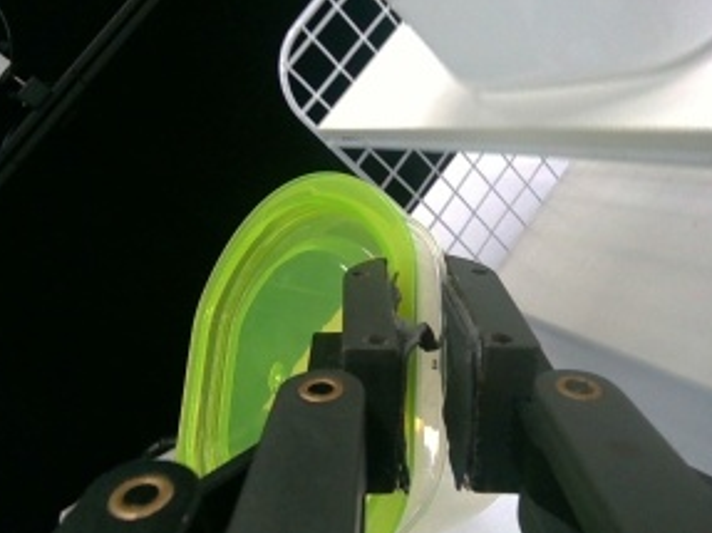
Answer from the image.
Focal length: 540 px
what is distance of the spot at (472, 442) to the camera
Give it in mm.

78 mm

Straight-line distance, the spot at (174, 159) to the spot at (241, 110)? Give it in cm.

17.0 cm

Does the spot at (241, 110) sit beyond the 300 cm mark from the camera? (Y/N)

N

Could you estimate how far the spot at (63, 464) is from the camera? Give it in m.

1.142 m

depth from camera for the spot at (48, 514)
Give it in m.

1.156 m

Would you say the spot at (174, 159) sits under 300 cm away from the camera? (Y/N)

Y

